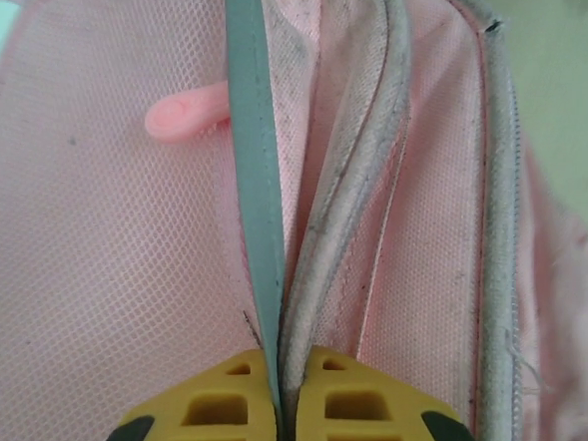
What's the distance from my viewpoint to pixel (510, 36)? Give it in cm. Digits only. 26.2
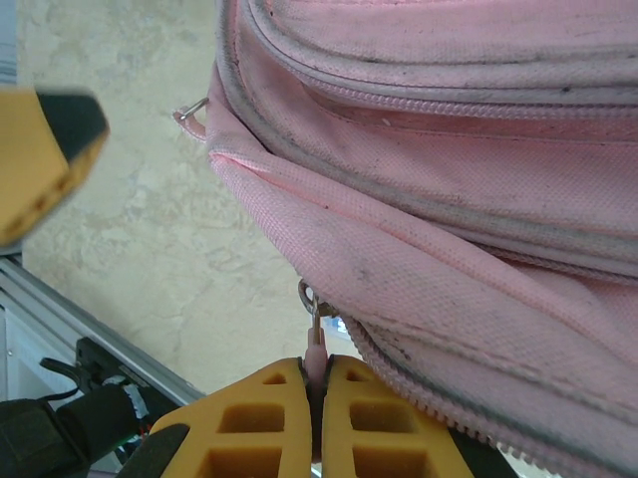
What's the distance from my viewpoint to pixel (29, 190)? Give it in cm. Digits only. 12.3
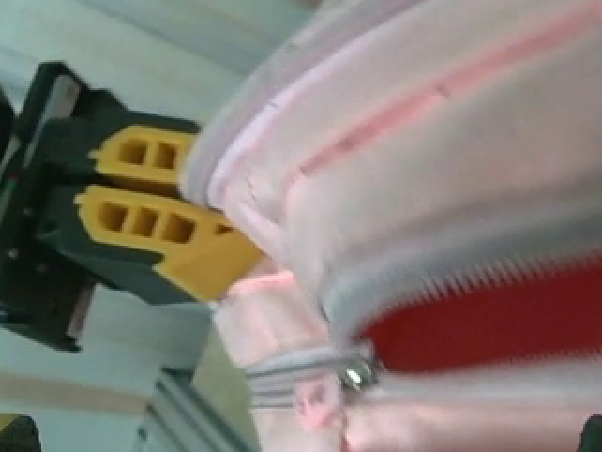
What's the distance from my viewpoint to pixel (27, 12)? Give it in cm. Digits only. 70.3
